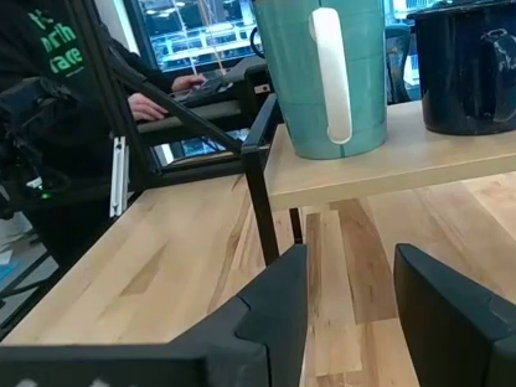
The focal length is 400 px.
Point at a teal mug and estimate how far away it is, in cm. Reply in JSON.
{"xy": [319, 17], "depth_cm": 23.9}
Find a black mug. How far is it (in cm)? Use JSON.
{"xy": [479, 35], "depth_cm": 25.8}
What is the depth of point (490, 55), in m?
0.257
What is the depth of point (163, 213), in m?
0.649
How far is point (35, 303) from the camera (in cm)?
46.1
